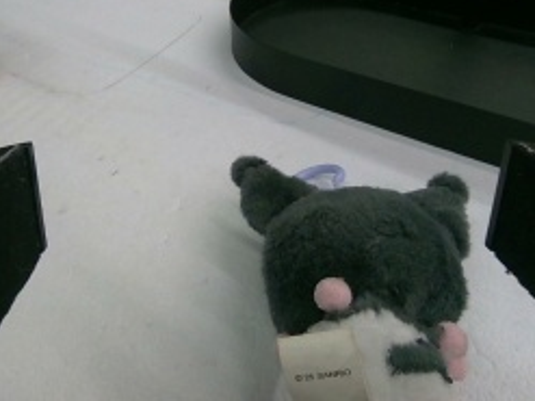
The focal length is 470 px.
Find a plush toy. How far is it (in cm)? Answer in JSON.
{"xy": [364, 250], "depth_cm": 13.5}
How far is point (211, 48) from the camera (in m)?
0.334
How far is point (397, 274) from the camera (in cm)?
13.3
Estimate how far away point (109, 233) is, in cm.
21.2
